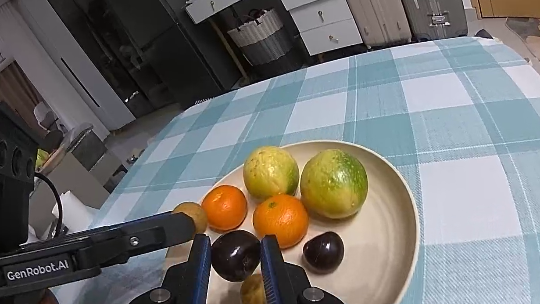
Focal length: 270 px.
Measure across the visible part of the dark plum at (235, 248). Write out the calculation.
Real size ≈ 2.7 cm
Edge pixels: (235, 230), (235, 282)
Apparent size = 282 − 230 = 52 px
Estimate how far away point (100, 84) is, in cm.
282.8
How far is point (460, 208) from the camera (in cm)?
14.4
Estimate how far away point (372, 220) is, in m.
0.179
